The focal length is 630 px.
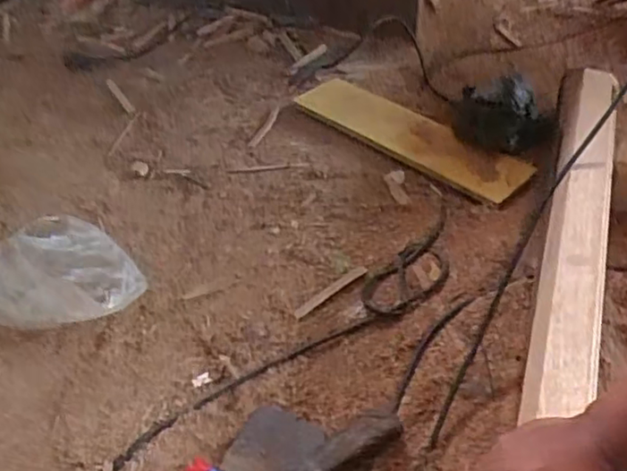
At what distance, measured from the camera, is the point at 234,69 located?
1323mm

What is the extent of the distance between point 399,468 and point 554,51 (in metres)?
1.029

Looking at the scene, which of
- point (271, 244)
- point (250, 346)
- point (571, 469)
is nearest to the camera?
point (571, 469)

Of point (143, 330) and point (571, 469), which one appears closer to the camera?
point (571, 469)

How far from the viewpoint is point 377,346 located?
2.682 feet

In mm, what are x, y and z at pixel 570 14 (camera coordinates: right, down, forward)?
(622, -535, 1495)

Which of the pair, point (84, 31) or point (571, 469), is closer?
point (571, 469)

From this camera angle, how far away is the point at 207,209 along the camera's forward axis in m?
1.052

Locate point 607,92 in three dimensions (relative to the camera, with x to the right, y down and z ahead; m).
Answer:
(0.444, -0.215, 0.927)

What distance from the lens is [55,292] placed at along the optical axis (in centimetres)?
90.0

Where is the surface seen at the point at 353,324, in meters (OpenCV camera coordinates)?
(0.054, 0.120, 0.844)

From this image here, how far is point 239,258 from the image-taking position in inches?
37.95

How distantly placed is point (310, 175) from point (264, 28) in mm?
509

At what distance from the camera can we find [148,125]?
122.6 cm

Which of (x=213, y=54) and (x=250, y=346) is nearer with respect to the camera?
(x=250, y=346)

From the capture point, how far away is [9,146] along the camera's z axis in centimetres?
121.9

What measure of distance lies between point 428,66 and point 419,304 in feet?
2.734

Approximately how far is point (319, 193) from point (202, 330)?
0.318 meters

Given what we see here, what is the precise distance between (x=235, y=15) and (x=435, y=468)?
3.654ft

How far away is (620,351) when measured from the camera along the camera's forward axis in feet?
2.587

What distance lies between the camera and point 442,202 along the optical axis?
3.306 feet

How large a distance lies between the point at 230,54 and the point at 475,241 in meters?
0.724

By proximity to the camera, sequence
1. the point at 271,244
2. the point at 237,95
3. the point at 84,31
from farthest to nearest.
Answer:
the point at 84,31
the point at 237,95
the point at 271,244
